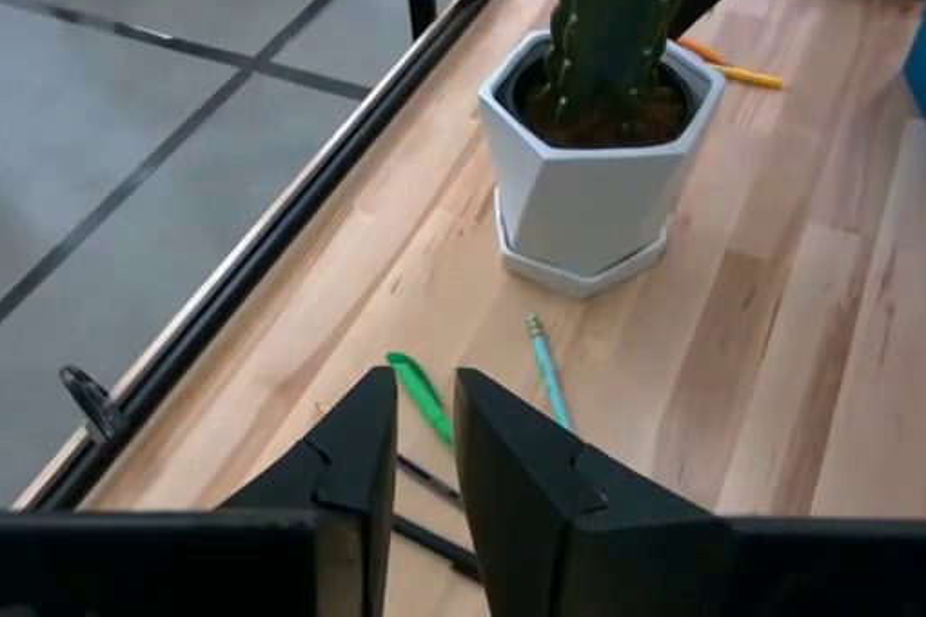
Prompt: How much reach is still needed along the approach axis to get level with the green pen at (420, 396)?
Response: around 26.0 cm

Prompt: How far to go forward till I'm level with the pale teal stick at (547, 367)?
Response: around 26.6 cm

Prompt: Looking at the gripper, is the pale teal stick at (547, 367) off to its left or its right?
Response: right

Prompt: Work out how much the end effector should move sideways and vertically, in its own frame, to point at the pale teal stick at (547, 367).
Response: 10.4 cm to the right and 12.9 cm down

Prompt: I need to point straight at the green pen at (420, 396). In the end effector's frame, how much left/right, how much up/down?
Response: 1.7 cm to the right and 14.8 cm down

